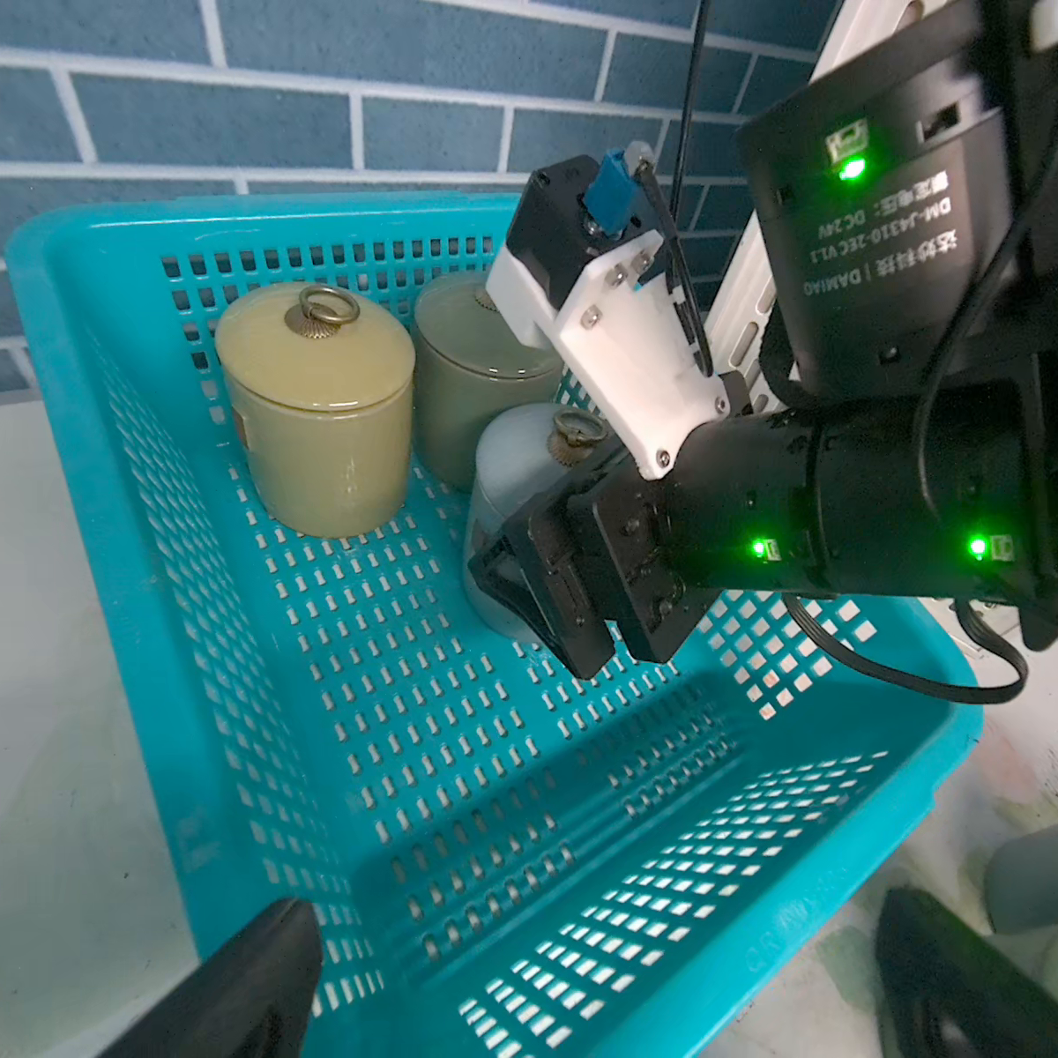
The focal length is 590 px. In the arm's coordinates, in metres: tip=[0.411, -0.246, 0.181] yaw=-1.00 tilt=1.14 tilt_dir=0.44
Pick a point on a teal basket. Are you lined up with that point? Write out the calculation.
Teal basket: at (566, 853)
Where the gripper would land if lowered straight down: (484, 979)
Gap right in the image ≈ 0.034 m
Gap up in the image ≈ 0.046 m
Image right, in the arm's axes = (cos(yaw), sin(yaw)) = (cos(-1.00), sin(-1.00)) = (0.540, -0.841)
Image up, in the arm's axes = (-sin(yaw), cos(yaw)) = (0.841, 0.540)
Move = gap right × image right + gap up × image up = 0.034 × (0.540, -0.841) + 0.046 × (0.841, 0.540) = (0.057, -0.004) m
Target = tip + move = (0.411, -0.246) + (0.057, -0.004) = (0.468, -0.250) m
Distance to move = √(0.057² + (-0.004)²) = 0.057 m
Lined up (within 0.02 m)? 0.057 ≥ 0.02, so no
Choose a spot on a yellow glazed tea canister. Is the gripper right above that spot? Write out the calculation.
Yellow glazed tea canister: at (313, 350)
Where the gripper would land if lowered straight down: (484, 979)
Gap right in the image ≈ -0.102 m
Gap up in the image ≈ 0.200 m
Image right, in the arm's axes = (cos(yaw), sin(yaw)) = (cos(-1.00), sin(-1.00)) = (0.540, -0.841)
Image up, in the arm's axes = (-sin(yaw), cos(yaw)) = (0.841, 0.540)
Move = gap right × image right + gap up × image up = -0.102 × (0.540, -0.841) + 0.200 × (0.841, 0.540) = (0.113, 0.194) m
Target = tip + move = (0.411, -0.246) + (0.113, 0.194) = (0.524, -0.052) m
Distance to move = √(0.113² + 0.194²) = 0.225 m
Lined up (within 0.02 m)? 0.225 ≥ 0.02, so no
